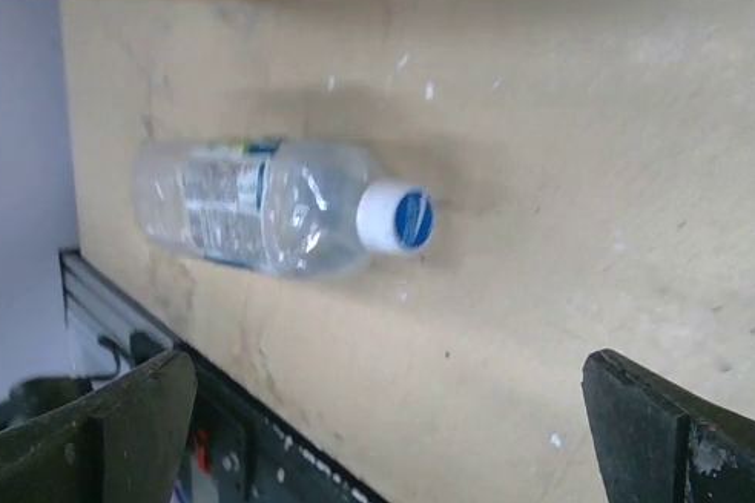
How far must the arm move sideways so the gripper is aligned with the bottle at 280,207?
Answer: 49 mm to the left to line up with the bottle at 280,207.
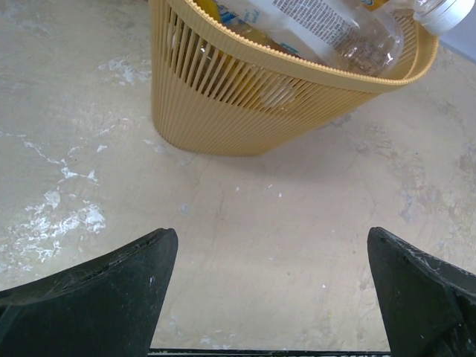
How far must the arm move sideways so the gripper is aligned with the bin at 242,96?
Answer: 31 mm to the left to line up with the bin at 242,96.
